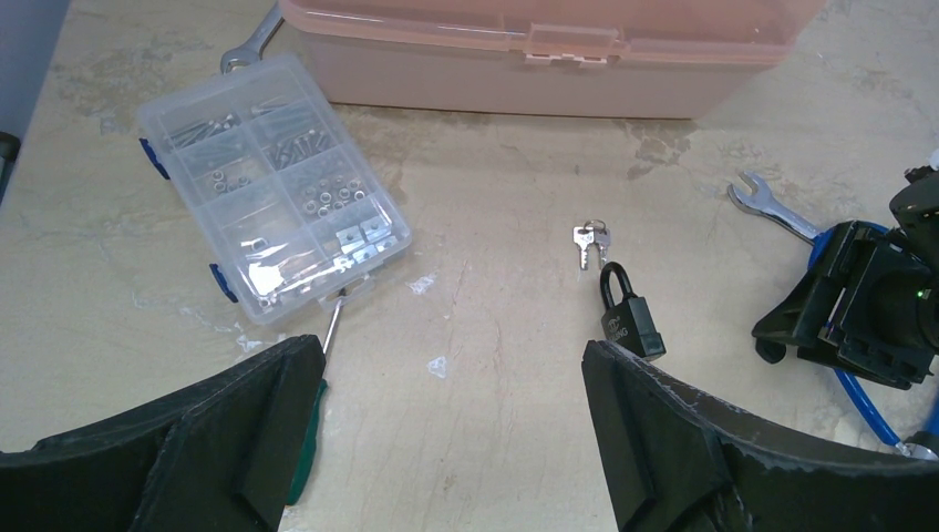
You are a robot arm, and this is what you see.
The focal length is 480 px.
Question: Scrolling through this picture from its upper end, which of the black padlock near 627,324 or the key near 581,232 do you come across first?
Answer: the key

Question: Moving your eyes downward from the top of the picture, which do you hit first: the key near 581,232 or the black padlock near 627,324?
Answer: the key

